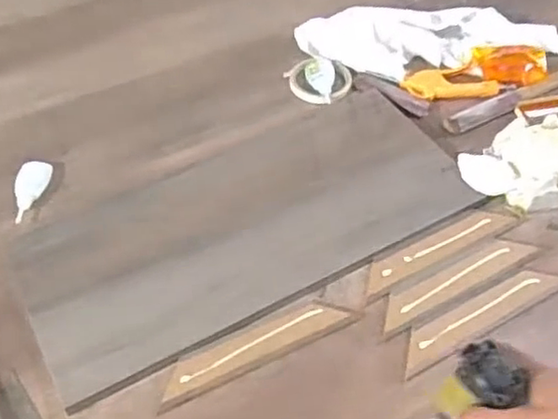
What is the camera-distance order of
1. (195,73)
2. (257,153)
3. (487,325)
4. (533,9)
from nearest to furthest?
(487,325) → (257,153) → (195,73) → (533,9)

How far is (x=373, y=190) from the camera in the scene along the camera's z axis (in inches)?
29.02

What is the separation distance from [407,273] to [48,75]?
576mm

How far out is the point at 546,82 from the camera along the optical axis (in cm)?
91.8

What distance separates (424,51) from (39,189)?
0.584 metres

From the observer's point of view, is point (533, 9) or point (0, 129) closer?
point (0, 129)

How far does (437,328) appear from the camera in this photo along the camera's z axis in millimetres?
676

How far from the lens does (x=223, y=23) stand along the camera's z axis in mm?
975

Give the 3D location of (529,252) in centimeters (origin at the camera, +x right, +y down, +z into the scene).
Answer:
(28.8, 5.0, 73.5)

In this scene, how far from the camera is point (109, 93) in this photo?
879 mm

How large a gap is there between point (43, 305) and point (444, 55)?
65.8 centimetres

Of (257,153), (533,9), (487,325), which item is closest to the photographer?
(487,325)

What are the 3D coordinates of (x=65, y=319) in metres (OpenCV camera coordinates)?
(-0.226, 0.116, 0.652)

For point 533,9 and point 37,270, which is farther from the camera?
point 533,9

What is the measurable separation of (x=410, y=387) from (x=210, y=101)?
47.0cm

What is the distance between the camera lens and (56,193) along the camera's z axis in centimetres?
78.1

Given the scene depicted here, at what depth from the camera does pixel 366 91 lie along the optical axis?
0.901 metres

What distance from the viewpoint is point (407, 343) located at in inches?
26.15

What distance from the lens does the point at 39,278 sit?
0.666m

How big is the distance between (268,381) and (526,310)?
297 mm

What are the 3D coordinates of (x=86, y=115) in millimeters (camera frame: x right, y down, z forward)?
(-268, -131, 860)

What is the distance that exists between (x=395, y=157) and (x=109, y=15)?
498 mm
